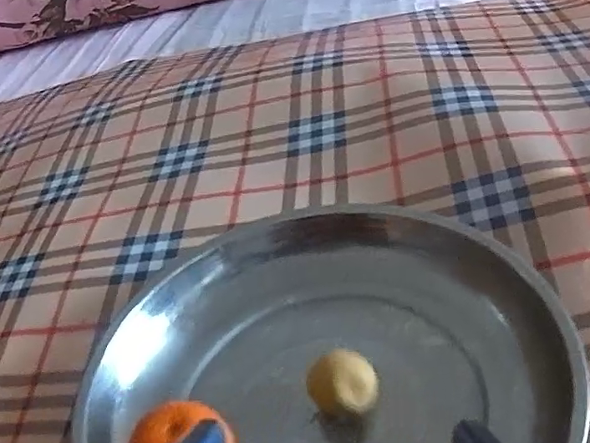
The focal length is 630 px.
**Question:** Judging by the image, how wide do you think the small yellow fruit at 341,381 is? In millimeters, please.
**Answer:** ~31 mm.

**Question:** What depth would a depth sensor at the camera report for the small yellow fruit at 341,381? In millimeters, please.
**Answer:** ~254 mm.

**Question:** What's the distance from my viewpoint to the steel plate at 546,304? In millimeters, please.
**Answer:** ~256 mm.

